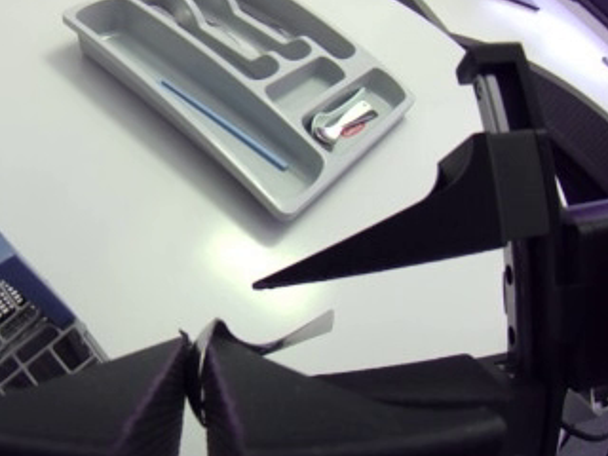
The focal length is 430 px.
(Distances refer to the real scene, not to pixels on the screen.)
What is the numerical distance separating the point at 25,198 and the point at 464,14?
0.951 metres

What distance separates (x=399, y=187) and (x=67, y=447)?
18.81 inches

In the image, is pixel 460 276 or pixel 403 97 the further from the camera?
pixel 403 97

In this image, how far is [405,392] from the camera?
0.116m

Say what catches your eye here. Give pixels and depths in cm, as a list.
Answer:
- drawer organizer (314, 37): 55.5 cm
- thin blue stick (249, 141): 44.6 cm

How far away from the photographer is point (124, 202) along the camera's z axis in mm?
370

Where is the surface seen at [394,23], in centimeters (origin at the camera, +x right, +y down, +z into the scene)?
(17.8, -36.0, 70.5)

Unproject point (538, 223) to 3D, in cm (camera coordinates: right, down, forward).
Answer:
(6.6, -0.1, 10.7)

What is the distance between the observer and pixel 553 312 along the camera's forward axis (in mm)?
108

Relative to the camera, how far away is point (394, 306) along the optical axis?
40.5cm

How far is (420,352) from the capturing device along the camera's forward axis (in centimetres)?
39.1

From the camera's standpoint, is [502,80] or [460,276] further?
[460,276]

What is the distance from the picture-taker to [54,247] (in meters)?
0.325

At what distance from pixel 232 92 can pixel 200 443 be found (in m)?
0.346

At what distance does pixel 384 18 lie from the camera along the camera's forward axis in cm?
70.5

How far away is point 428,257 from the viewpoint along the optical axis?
0.372 ft

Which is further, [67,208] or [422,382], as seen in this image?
[67,208]

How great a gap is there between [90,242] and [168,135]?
14.5 cm
